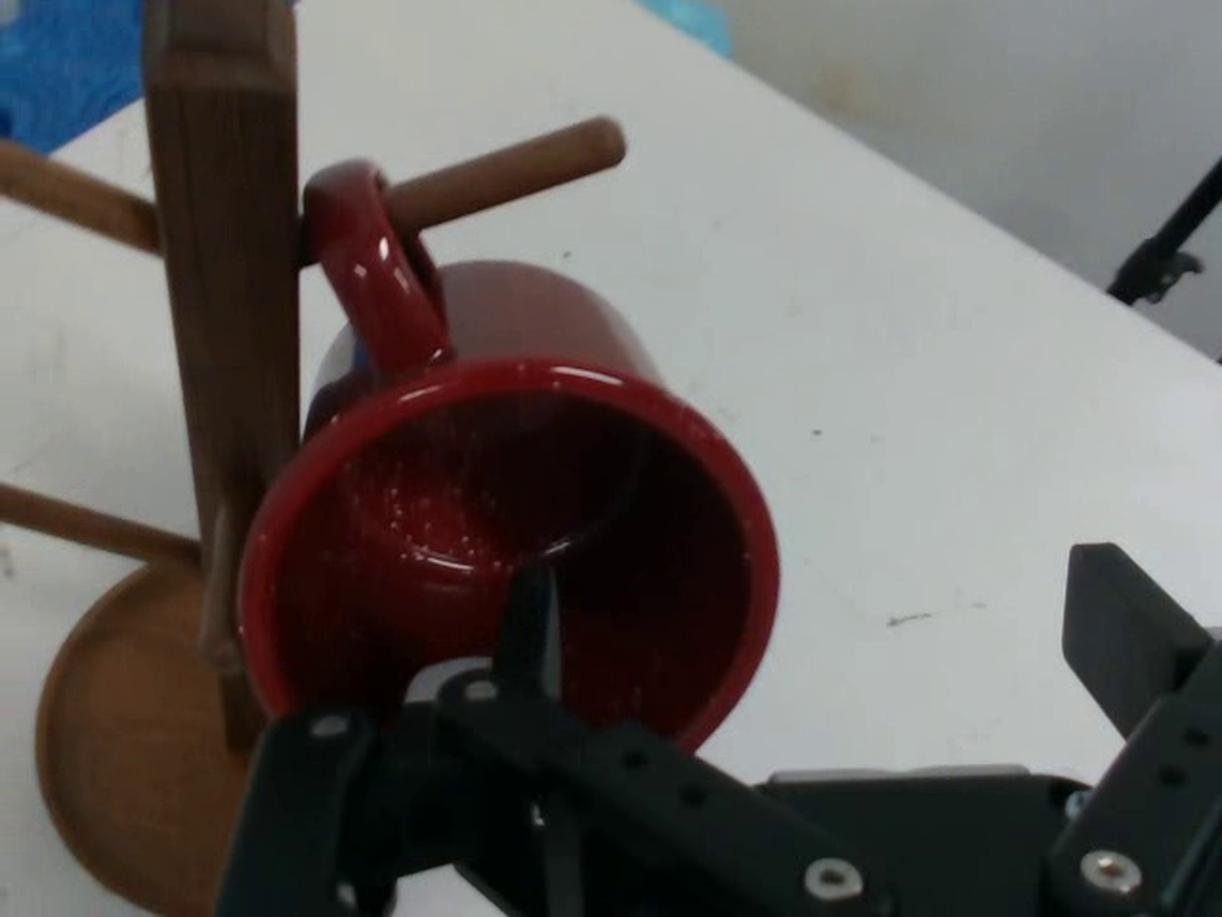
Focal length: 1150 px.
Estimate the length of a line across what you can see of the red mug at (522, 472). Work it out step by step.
True span ≈ 8.2 cm
Edges: (306, 436), (768, 514)
Span in the image = sqrt((768 - 306)^2 + (514 - 436)^2) = 469 px
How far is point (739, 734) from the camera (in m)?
0.46
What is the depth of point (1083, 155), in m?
1.05
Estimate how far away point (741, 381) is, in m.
0.56
